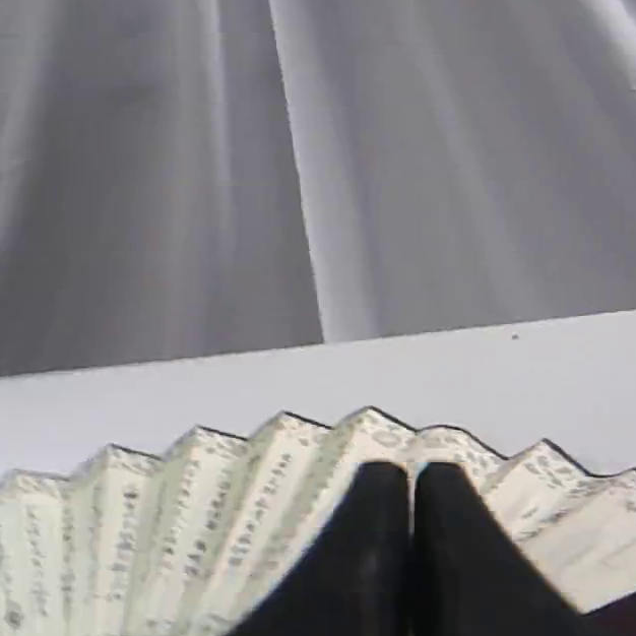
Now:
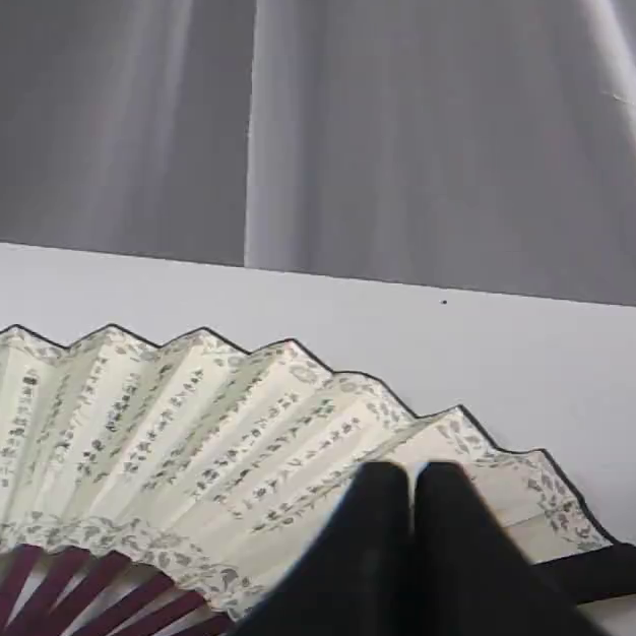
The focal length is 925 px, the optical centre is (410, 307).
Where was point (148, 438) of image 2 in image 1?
[247, 529]
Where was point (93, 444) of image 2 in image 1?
[196, 545]
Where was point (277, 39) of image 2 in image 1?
[313, 121]
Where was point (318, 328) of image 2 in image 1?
[399, 392]
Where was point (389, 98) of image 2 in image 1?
[430, 153]
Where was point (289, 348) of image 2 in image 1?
[367, 416]
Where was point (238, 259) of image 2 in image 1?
[317, 337]
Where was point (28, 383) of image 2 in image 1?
[129, 498]
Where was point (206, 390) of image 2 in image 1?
[296, 472]
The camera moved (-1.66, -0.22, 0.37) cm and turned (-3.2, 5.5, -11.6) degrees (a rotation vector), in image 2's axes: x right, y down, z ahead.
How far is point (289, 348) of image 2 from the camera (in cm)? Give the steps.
Same point in image 1: (367, 416)
Lens distortion: small
Without the rotation = (367, 416) rotated by (3.2, -5.5, 11.6) degrees = (262, 345)
Disparity in x = 262 − 289 = -27 px
Pixels from centre = 262 − 410 = -148 px
Depth = (focal length × move right − pixels from centre × move ahead) ÷ disparity = (925 × (-1.66) − (-148) × 0.37) ÷ (-27) = (-1535.5 − (-54.76)) ÷ (-27) = -1480.74 ÷ (-27) = 54.8 cm
